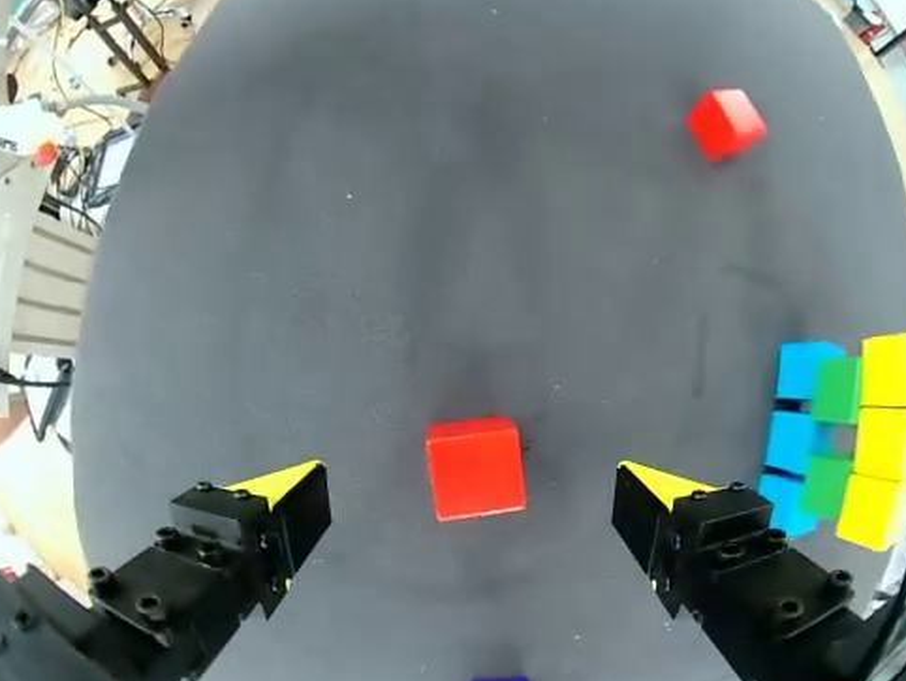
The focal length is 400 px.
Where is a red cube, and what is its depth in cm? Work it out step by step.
Position in the image: (476, 469)
Endpoints: (430, 474), (523, 462)
Size in pixels = sqrt((523 - 430)^2 + (474 - 462)^2) = 94 px
Actual size ≈ 3.1 cm
Distance = focal length * actual size / size in pixels = 400 * 3.1 / 94 = 13.2 cm
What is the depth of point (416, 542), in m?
0.147
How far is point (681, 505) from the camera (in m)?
0.073
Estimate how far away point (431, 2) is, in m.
0.174
